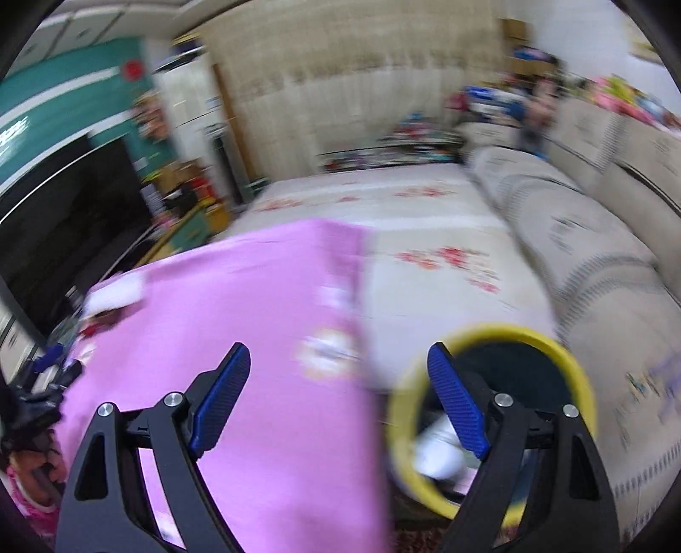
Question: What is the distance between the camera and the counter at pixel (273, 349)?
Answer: It's 263 mm away.

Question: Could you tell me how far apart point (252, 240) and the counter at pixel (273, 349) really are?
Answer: Estimated: 207 mm.

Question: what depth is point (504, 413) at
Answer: I'd estimate 62 mm.

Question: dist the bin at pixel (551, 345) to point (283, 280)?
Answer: Just about 351 mm.

